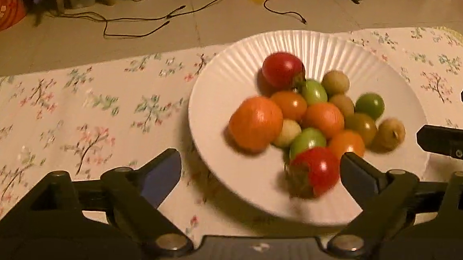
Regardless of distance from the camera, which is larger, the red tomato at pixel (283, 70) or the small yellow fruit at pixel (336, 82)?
the red tomato
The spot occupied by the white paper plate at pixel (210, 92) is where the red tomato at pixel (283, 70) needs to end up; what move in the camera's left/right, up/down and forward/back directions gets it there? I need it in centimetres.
left 6.4 cm / down 2.0 cm / back 1.1 cm
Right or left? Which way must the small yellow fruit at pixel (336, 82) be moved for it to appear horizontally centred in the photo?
left
